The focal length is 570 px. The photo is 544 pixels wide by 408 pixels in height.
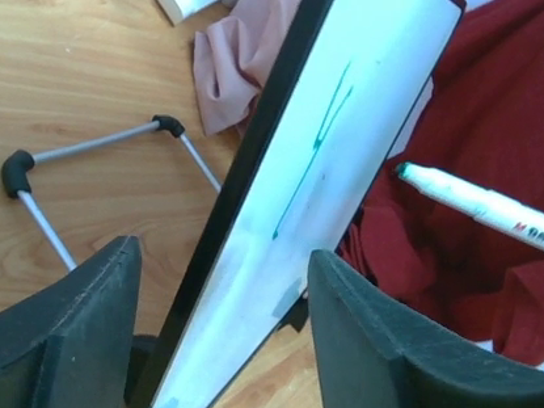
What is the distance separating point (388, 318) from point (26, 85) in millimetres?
257

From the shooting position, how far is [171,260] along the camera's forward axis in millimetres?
330

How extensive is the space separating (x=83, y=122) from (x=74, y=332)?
253 mm

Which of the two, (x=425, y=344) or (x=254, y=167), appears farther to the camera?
(x=254, y=167)

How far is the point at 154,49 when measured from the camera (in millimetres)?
426

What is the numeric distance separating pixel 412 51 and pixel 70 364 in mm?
203

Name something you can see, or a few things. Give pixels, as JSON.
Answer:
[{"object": "wire stand", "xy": [92, 146]}]

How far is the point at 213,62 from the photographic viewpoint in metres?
0.453

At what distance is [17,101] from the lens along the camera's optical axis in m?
0.278

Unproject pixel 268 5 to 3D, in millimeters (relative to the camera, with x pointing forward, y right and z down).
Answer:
(448, -4, -158)

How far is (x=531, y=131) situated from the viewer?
64.7 cm

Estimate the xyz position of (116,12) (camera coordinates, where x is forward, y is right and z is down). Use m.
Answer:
(0.401, -0.115, -0.140)

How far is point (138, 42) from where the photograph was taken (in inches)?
16.11

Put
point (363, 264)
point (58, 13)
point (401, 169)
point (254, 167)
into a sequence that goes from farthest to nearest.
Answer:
1. point (363, 264)
2. point (58, 13)
3. point (401, 169)
4. point (254, 167)

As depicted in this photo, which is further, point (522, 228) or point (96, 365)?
point (522, 228)

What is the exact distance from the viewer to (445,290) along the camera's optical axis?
673 mm

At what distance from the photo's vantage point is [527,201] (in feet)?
2.011

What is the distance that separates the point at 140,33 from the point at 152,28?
2.4 centimetres
